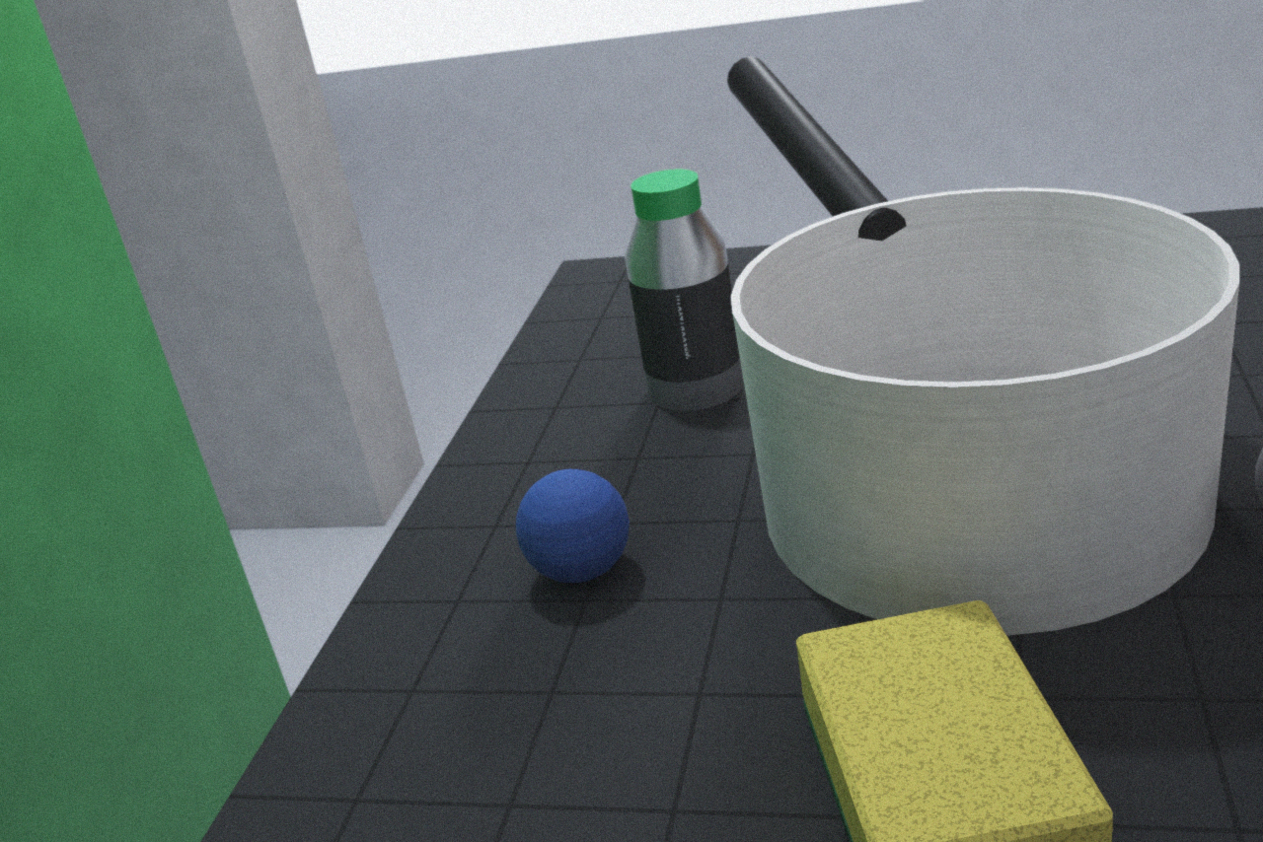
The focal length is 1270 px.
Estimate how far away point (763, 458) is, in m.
0.460
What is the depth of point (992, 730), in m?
0.341
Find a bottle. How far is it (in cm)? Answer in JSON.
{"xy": [681, 295], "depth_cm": 56.5}
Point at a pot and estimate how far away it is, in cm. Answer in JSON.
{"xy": [982, 458], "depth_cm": 38.8}
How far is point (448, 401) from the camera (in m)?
2.412
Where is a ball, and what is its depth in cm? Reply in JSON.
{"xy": [572, 526], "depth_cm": 46.0}
